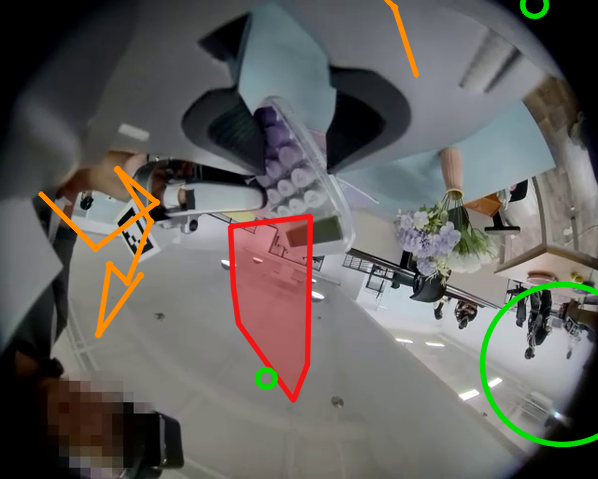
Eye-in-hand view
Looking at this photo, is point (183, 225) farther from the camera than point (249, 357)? No
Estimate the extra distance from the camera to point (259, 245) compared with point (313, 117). Approximately 697.9 cm
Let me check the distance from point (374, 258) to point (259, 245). Approximately 697.0 cm
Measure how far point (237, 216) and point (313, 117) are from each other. Approximately 40.5 cm
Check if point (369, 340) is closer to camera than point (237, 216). No
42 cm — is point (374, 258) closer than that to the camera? No
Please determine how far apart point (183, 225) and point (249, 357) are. Approximately 328.0 cm
